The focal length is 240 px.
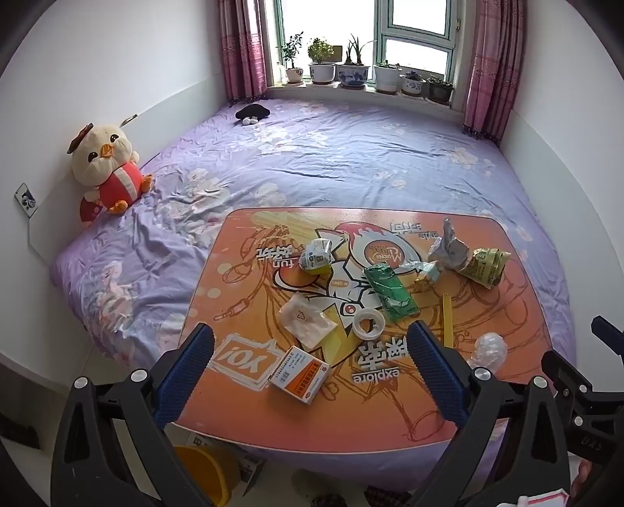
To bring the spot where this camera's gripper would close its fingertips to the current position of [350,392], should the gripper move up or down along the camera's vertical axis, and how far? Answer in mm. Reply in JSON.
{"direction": "down", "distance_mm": 116}

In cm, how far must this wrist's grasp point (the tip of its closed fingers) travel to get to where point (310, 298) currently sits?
18.6

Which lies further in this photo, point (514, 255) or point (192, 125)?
point (192, 125)

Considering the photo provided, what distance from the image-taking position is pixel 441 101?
4.095ft

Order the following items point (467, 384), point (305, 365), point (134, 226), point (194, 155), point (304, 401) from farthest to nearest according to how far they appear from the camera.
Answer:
point (194, 155) > point (134, 226) > point (305, 365) > point (304, 401) > point (467, 384)

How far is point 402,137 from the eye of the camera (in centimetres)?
119.3

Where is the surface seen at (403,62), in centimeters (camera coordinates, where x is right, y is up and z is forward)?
(67.6, 143.4, 123.0)

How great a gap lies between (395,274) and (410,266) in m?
0.037

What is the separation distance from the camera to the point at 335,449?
0.626ft

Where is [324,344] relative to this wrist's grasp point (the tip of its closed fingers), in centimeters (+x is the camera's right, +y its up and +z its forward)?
(1.5, -7.0, 14.2)

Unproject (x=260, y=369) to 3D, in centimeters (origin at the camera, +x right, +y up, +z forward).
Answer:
(-6.0, -13.1, 25.5)

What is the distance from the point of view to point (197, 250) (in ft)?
2.351

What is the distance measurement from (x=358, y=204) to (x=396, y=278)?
0.535m

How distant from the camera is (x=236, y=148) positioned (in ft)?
3.785

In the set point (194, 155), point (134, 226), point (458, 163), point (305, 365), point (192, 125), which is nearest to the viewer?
point (305, 365)

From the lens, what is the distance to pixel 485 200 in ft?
2.776

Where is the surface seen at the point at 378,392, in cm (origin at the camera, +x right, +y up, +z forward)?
(7.5, -15.1, 23.1)

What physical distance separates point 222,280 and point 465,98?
1845 millimetres

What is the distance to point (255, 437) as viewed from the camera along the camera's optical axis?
20.1 centimetres

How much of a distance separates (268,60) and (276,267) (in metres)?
1.886

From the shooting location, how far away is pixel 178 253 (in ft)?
2.286

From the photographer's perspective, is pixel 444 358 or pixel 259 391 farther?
pixel 259 391

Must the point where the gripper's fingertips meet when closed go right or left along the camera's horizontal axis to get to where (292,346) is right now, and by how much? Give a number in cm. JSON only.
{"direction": "left", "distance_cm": 2.2}

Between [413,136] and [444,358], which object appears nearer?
[444,358]

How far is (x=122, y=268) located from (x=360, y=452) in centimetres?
87.8

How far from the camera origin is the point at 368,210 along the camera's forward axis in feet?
1.405

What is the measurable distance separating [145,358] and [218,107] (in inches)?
70.76
